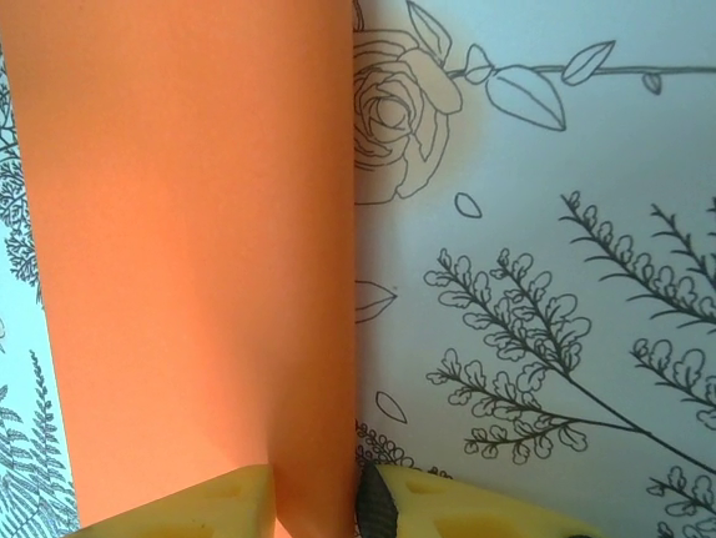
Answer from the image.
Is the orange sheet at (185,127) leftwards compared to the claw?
yes
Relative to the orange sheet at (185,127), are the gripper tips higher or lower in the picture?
lower
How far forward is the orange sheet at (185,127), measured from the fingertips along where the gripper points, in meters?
0.023 m
